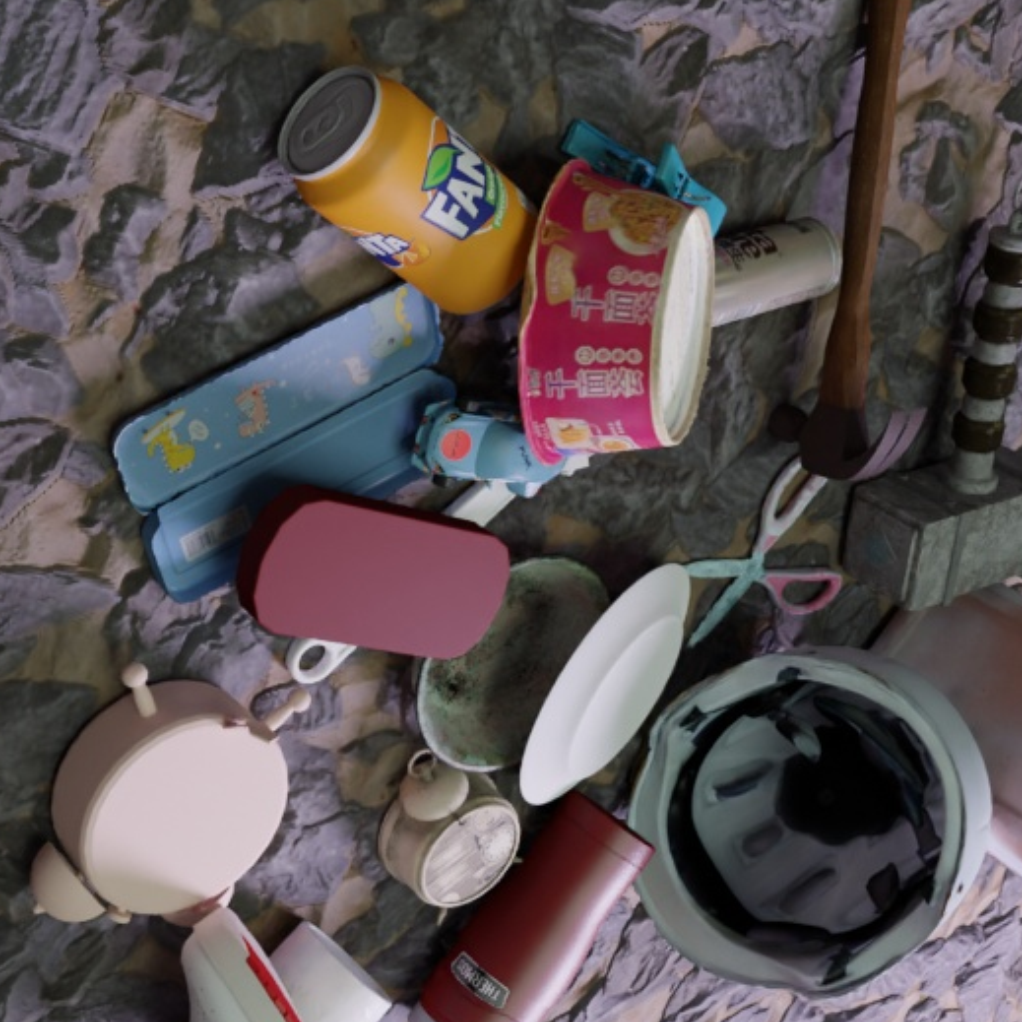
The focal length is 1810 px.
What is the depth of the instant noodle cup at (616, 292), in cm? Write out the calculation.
Edges: (581, 161), (562, 464)
Physical span ≈ 17.4 cm
Span in the image = sqrt((581 - 562)^2 + (464 - 161)^2) = 304 px
Depth = focal length * physical span / span in the image = 1810 * 17.4 / 304 = 103.6 cm
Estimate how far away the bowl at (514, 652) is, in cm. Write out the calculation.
Edges: (558, 556), (443, 761)
Physical span ≈ 15.3 cm
Span in the image = sqrt((558 - 443)^2 + (761 - 556)^2) = 235 px
Depth = focal length * physical span / span in the image = 1810 * 15.3 / 235 = 117.8 cm
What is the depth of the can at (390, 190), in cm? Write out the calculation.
Edges: (296, 97), (520, 283)
Physical span ≈ 15.6 cm
Span in the image = sqrt((520 - 296)^2 + (283 - 97)^2) = 291 px
Depth = focal length * physical span / span in the image = 1810 * 15.6 / 291 = 97.0 cm
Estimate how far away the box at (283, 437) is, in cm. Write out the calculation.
Edges: (129, 502), (443, 335)
Physical span ≈ 20.2 cm
Span in the image = sqrt((443 - 129)^2 + (502 - 335)^2) = 356 px
Depth = focal length * physical span / span in the image = 1810 * 20.2 / 356 = 102.7 cm
